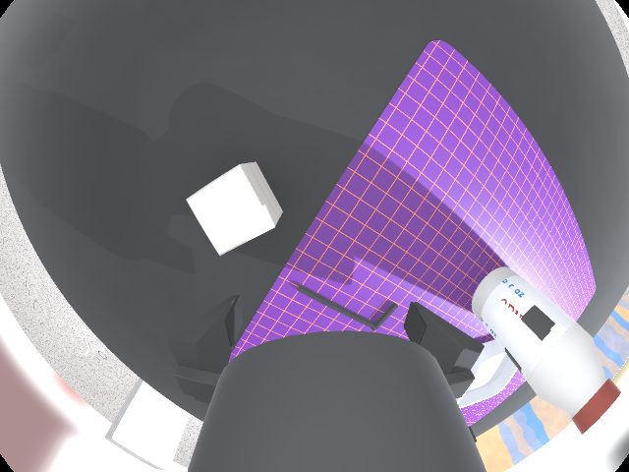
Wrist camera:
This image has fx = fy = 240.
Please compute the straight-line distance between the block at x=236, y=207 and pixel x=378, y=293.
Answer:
4.0 in
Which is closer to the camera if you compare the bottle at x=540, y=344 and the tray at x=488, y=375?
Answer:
The bottle
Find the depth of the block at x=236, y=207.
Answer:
3.8 in
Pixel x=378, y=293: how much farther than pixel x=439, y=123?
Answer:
1.4 in
